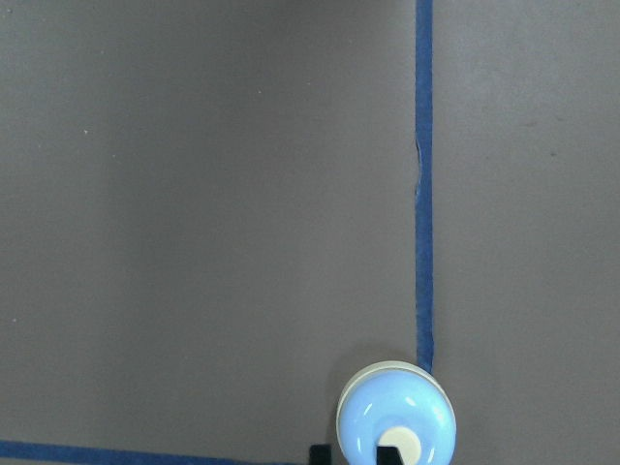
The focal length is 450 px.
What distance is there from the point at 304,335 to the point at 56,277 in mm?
158

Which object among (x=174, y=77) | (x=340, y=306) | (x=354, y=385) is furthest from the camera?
(x=174, y=77)

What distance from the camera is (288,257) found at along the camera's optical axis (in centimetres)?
26.7

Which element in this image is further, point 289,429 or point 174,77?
point 174,77

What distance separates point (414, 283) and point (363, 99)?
115 mm

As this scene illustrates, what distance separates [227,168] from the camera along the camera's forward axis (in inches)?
10.85

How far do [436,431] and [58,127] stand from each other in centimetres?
28.6

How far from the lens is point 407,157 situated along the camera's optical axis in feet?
0.88

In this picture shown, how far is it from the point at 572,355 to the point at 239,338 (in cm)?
18.8

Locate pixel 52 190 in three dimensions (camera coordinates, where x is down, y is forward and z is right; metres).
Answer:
(-0.026, 0.283, -0.164)

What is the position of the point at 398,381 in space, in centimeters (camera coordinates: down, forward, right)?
(7.7, 23.0, 4.5)

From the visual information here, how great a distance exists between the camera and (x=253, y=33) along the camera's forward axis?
28.2 cm

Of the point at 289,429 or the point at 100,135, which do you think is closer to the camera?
the point at 289,429

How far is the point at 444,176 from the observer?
0.864ft

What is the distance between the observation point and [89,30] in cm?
29.2

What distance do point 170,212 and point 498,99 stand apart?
0.683 ft

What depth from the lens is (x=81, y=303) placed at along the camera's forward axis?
27.5 centimetres

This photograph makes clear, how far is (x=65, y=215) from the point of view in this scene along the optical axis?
281mm

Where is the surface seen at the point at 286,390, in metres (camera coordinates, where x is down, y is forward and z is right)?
(0.093, 0.260, -0.014)

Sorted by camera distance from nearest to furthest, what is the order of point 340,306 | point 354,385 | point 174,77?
point 354,385
point 340,306
point 174,77

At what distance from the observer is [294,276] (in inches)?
10.45

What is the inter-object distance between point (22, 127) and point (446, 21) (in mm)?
276

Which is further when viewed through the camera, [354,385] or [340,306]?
[340,306]
